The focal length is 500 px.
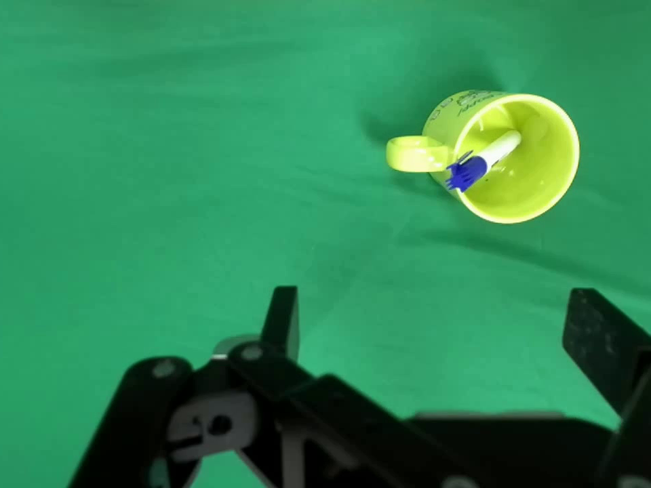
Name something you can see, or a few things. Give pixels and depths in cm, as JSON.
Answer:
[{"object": "marker", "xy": [485, 160], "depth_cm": 33.2}]

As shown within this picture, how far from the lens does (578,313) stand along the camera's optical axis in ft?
0.493

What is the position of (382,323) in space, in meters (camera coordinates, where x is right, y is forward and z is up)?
(0.054, 0.472, -0.076)

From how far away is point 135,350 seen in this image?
0.464m

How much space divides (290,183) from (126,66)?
15.2cm

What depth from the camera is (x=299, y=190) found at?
1.392 ft

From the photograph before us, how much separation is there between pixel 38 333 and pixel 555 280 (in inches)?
18.84

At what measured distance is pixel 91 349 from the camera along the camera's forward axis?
0.461m

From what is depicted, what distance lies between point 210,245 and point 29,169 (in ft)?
0.497

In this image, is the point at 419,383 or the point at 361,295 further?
the point at 419,383

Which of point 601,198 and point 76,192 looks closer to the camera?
point 76,192

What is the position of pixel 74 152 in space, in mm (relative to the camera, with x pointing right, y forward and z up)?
(-198, 401, 73)

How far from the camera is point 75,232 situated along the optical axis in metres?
0.424

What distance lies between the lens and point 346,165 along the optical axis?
0.419m

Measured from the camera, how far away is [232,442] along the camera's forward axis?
0.116 meters

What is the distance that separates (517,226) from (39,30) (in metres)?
0.416

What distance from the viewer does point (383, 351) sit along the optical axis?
0.482 m
